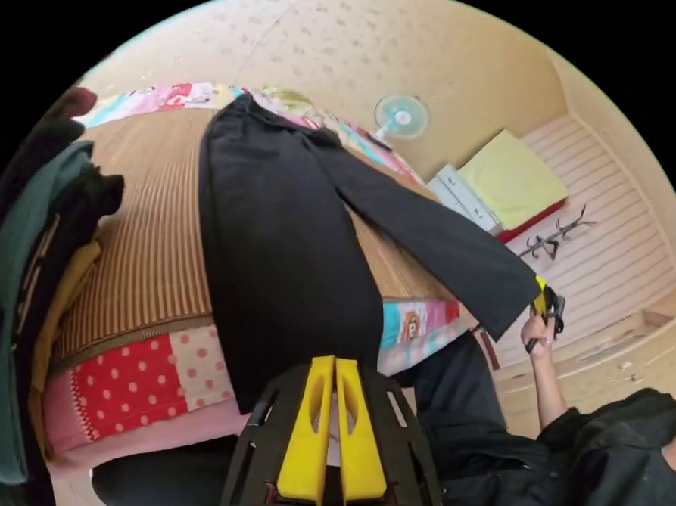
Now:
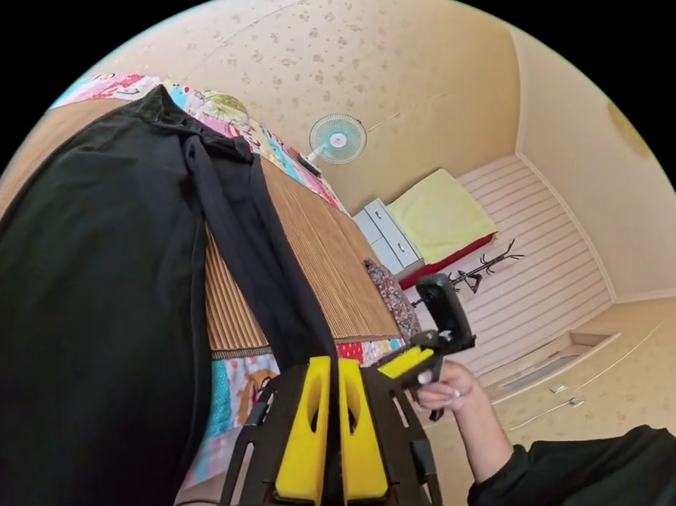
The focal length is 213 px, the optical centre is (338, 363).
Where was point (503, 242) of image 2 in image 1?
[575, 207]
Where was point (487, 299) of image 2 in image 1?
[565, 267]
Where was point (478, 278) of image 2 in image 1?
[555, 245]
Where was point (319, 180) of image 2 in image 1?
[392, 156]
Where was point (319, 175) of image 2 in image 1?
[391, 150]
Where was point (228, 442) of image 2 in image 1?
[391, 352]
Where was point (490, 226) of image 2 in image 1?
[562, 190]
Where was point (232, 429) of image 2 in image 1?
[395, 345]
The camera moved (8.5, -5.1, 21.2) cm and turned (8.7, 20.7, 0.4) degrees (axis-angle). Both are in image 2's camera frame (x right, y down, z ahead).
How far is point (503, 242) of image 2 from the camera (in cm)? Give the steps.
Same point in image 1: (575, 207)
Lens distortion: too large to triangulate
Estimated depth: about 198.8 cm
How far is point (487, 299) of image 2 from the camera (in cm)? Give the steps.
Same point in image 1: (565, 267)
Lens distortion: too large to triangulate
Estimated depth: about 227.7 cm
